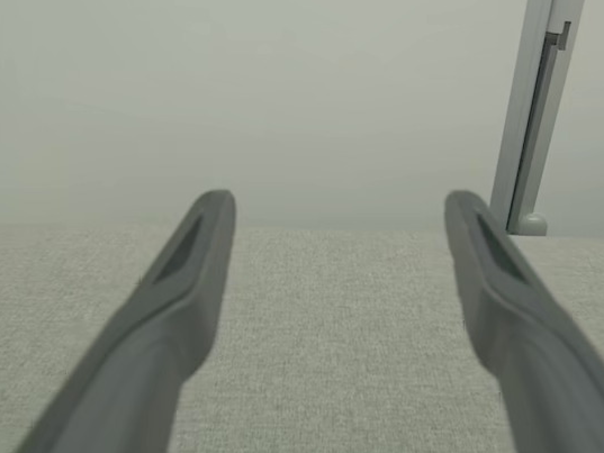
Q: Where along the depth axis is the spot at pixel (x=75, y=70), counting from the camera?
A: 69.0 cm.
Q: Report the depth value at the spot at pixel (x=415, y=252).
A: 42.4 cm.
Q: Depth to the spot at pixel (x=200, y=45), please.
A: 66.3 cm.
